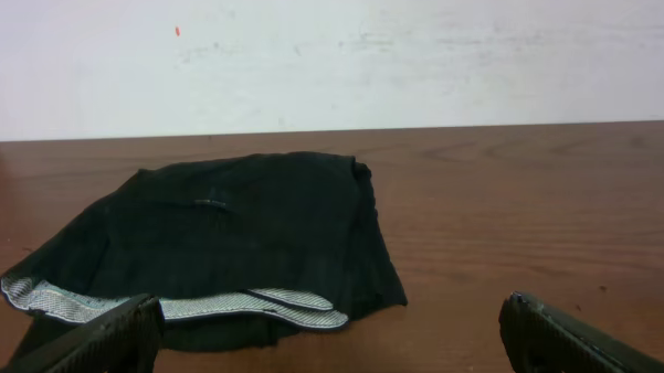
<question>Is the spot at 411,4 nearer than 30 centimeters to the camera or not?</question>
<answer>Nope.</answer>
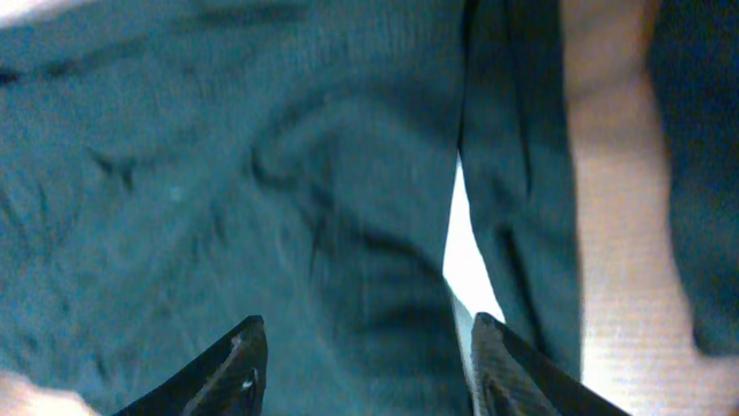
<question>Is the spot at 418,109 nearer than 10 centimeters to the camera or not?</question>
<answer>Nope.</answer>
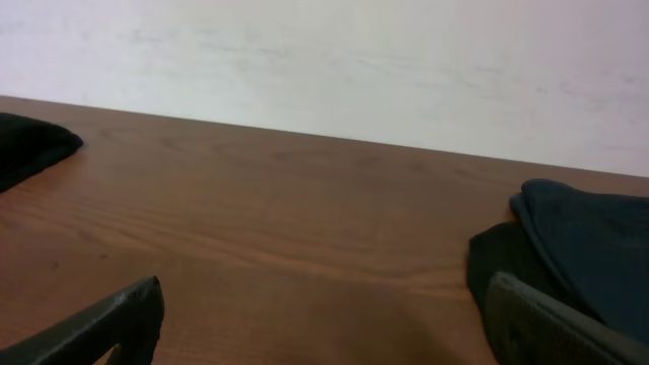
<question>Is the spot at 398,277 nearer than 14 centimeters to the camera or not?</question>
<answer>Nope.</answer>
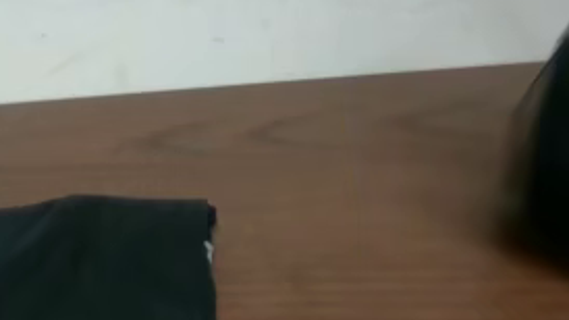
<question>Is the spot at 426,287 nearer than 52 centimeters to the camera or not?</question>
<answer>Yep.</answer>
